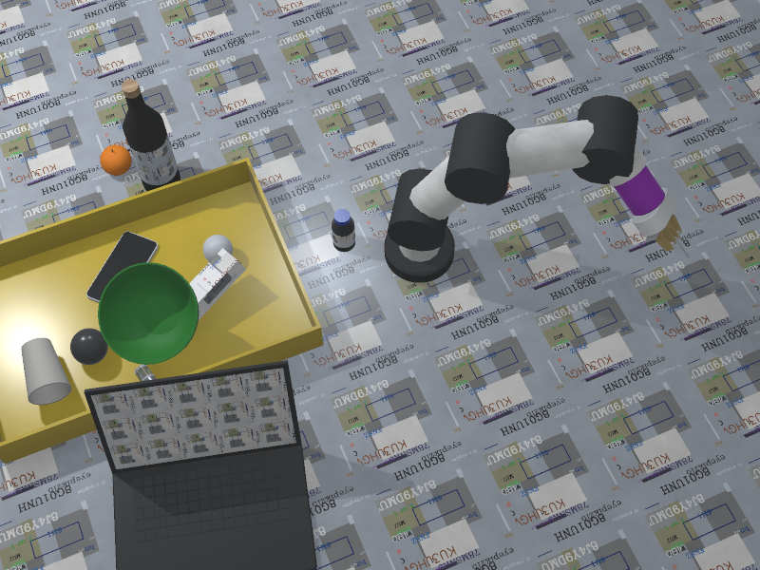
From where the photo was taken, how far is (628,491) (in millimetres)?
1887

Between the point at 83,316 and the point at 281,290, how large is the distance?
0.375 metres

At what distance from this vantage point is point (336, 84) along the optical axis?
2.313m

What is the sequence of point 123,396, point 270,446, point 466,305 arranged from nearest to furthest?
point 123,396
point 270,446
point 466,305

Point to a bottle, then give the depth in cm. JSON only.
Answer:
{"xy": [343, 231], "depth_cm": 205.5}

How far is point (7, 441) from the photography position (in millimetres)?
1864

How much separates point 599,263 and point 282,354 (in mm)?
632

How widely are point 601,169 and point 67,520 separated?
3.567 feet

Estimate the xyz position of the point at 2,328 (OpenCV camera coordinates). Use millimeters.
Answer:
(-706, 81, 2046)

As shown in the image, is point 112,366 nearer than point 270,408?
No

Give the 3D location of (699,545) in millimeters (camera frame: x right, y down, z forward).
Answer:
(538, 439, 1841)

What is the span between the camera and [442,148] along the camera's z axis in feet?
7.321

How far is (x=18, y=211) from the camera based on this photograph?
217.2 centimetres

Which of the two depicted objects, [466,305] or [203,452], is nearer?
[203,452]

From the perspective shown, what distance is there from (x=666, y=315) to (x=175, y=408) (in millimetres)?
917

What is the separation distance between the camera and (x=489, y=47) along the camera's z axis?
92.70 inches

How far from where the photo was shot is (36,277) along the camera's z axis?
209.6 cm

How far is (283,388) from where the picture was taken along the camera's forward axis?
182.3 centimetres
